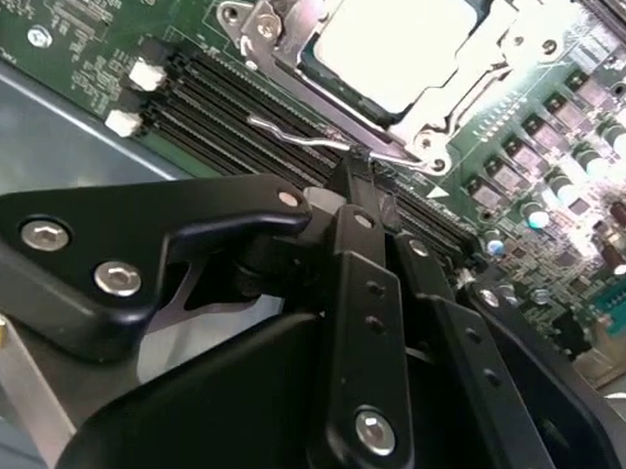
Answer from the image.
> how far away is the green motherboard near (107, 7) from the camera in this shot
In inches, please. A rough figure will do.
about 7 in
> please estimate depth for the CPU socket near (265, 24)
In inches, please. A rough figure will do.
about 7 in
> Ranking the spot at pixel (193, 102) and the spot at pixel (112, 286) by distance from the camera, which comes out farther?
the spot at pixel (193, 102)
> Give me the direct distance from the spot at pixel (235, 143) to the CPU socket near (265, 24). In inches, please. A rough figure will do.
about 2 in
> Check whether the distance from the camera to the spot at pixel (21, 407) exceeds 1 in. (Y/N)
Y
